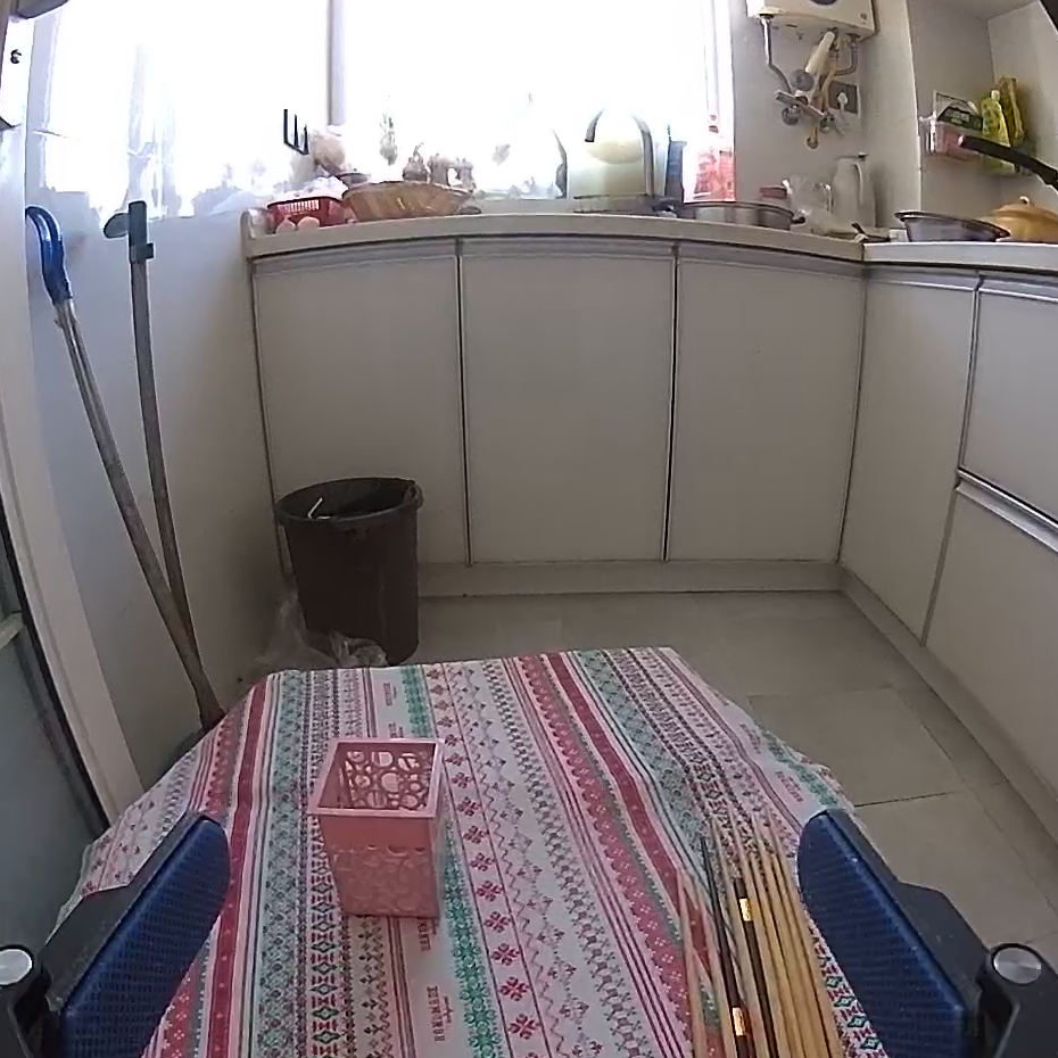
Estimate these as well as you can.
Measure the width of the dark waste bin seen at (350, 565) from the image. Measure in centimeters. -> 22 centimeters
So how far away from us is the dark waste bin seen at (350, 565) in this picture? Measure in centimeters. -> 112 centimeters
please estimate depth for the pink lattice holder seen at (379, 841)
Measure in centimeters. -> 40 centimeters
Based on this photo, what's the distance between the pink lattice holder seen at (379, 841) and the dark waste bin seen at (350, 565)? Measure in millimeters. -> 772 millimeters
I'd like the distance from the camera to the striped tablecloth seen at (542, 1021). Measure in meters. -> 0.36 meters
